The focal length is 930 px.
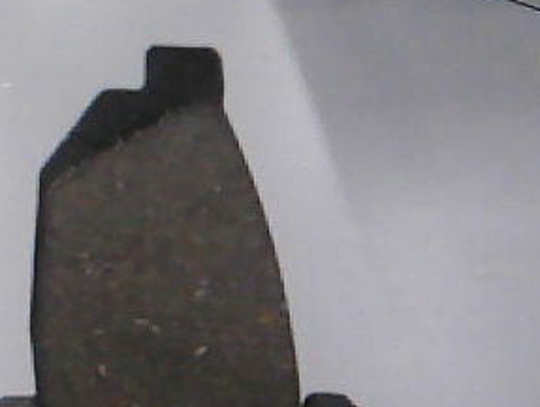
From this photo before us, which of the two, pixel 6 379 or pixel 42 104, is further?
pixel 42 104

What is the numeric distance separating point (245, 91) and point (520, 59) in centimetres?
68.1

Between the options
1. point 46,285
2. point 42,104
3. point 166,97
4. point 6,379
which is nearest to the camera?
point 46,285

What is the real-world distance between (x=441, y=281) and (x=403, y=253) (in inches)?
3.90

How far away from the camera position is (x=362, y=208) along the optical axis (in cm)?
192.1

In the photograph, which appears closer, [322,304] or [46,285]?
[46,285]

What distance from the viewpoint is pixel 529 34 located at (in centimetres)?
246.0

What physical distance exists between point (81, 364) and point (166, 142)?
40 millimetres

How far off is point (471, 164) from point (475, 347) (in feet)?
1.731

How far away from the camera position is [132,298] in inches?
5.04

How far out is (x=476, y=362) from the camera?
5.255ft

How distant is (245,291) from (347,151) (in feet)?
6.396

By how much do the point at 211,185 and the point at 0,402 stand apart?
1.76 inches

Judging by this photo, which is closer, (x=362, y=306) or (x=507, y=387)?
(x=507, y=387)

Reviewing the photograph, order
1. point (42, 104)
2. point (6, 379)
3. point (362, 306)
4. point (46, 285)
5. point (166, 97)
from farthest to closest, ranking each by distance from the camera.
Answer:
point (42, 104) > point (362, 306) > point (6, 379) > point (166, 97) > point (46, 285)

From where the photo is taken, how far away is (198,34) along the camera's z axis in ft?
7.982

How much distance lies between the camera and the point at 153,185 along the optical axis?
0.140 meters

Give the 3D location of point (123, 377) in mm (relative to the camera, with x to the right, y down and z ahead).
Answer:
(-19, 23, 120)

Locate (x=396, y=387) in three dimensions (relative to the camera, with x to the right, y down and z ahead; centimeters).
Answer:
(20.7, 30.4, 155.7)

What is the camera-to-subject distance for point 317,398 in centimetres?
12.3

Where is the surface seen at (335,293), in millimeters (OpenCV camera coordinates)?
(120, 166, 1728)

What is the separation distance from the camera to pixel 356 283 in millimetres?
1746

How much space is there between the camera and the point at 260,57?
2385mm
